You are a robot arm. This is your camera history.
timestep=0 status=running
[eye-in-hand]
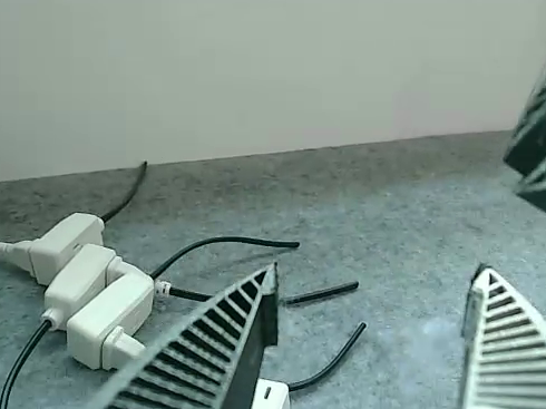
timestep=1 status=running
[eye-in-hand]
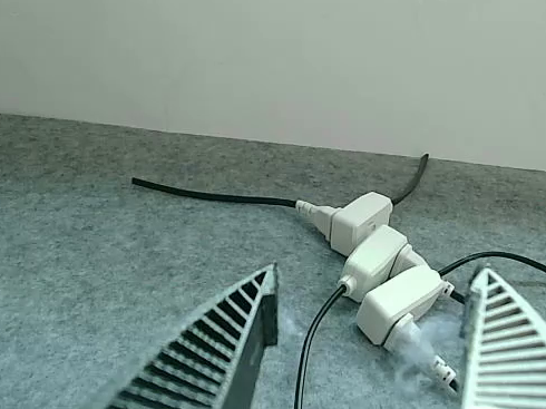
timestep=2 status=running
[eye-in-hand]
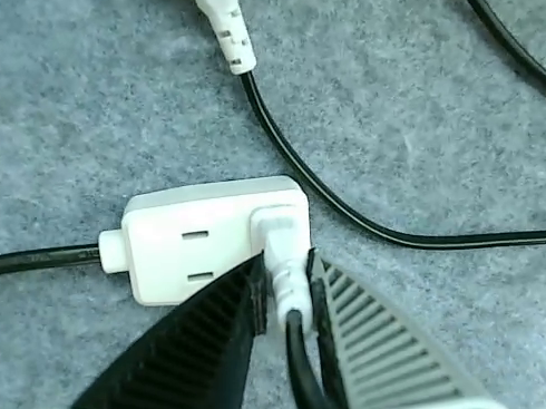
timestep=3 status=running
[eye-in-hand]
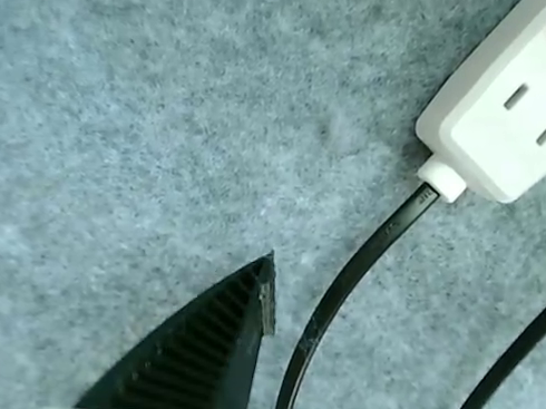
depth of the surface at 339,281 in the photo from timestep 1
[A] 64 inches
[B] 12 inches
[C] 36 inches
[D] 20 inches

[B]

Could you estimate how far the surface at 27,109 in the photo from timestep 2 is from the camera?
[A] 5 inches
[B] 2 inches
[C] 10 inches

[A]

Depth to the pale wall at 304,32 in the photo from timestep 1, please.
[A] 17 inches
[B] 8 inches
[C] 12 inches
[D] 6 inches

[A]

